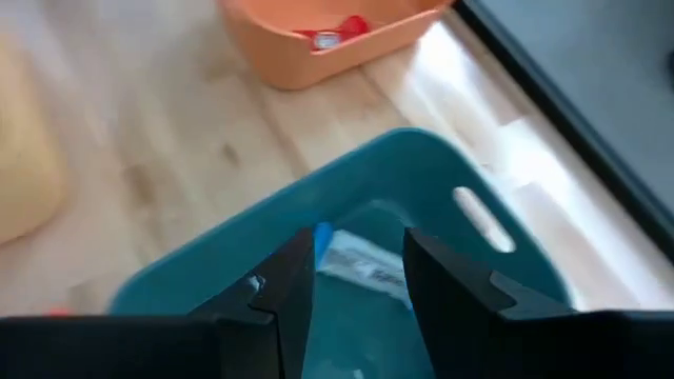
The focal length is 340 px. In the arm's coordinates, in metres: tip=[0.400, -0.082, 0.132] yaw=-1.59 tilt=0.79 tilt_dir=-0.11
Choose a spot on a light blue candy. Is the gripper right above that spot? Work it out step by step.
Light blue candy: at (362, 267)
Spot straight below the gripper: (332, 295)
Error right in the image ≈ 0.019 m
Error up in the image ≈ 0.015 m
Image right, in the arm's axes = (cos(yaw), sin(yaw)) = (cos(-1.59), sin(-1.59)) = (-0.019, -1.000)
Image up, in the arm's axes = (-sin(yaw), cos(yaw)) = (1.000, -0.019)
Move = error right · image right + error up · image up = 0.019 · (-0.019, -1.000) + 0.015 · (1.000, -0.019) = (0.015, -0.019) m
Goal = tip + move = (0.400, -0.082) + (0.015, -0.019) = (0.415, -0.101) m
Distance to move = √(0.015² + (-0.019)²) = 0.024 m
Lined up (within 0.02 m)? 0.024 ≥ 0.02, so no
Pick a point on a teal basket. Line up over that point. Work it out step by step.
Teal basket: at (422, 180)
Spot straight below the gripper: (332, 295)
Error right in the image ≈ 0.055 m
Error up in the image ≈ 0.068 m
Image right, in the arm's axes = (cos(yaw), sin(yaw)) = (cos(-1.59), sin(-1.59)) = (-0.019, -1.000)
Image up, in the arm's axes = (-sin(yaw), cos(yaw)) = (1.000, -0.019)
Move = error right · image right + error up · image up = 0.055 · (-0.019, -1.000) + 0.068 · (1.000, -0.019) = (0.067, -0.056) m
Goal = tip + move = (0.400, -0.082) + (0.067, -0.056) = (0.467, -0.138) m
Distance to move = √(0.067² + (-0.056)²) = 0.087 m
Lined up already (within 0.02 m)? 0.087 ≥ 0.02, so no
